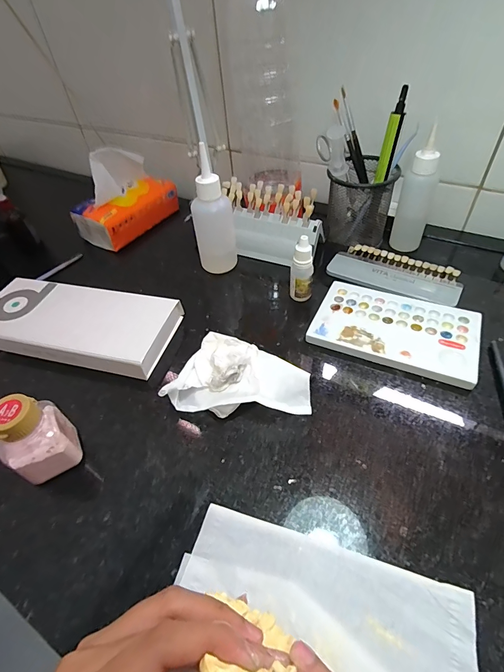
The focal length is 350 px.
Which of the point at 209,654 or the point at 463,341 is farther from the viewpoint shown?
the point at 463,341

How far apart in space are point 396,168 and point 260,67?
207 millimetres

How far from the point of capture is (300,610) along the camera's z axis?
0.207 m

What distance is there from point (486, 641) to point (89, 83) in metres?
1.201

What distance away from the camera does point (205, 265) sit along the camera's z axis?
0.442m

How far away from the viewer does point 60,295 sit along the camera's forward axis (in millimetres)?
398

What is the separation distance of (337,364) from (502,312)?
0.626 feet

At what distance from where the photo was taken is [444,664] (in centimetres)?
19.0

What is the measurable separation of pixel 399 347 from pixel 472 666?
0.221 meters

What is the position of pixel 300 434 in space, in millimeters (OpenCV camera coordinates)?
(40, 82, 289)

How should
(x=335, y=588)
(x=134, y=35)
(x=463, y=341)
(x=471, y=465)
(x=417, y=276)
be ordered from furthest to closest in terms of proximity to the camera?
1. (x=134, y=35)
2. (x=417, y=276)
3. (x=463, y=341)
4. (x=471, y=465)
5. (x=335, y=588)

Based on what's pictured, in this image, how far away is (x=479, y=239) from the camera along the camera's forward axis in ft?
1.664

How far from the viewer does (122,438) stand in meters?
0.299

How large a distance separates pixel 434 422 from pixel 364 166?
0.350 meters

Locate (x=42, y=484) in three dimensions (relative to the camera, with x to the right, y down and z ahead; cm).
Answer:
(-16.6, 11.7, 27.4)

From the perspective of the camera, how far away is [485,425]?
284 mm

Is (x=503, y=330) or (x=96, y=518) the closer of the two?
(x=96, y=518)

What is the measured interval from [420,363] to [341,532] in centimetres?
16.3

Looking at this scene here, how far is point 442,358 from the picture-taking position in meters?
0.319

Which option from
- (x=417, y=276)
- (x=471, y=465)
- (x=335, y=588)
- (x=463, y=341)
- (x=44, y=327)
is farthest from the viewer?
(x=417, y=276)

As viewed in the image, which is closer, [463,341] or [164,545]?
[164,545]

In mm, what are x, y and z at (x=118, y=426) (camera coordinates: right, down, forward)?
(-118, 80, 308)

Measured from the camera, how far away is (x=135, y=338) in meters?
0.342
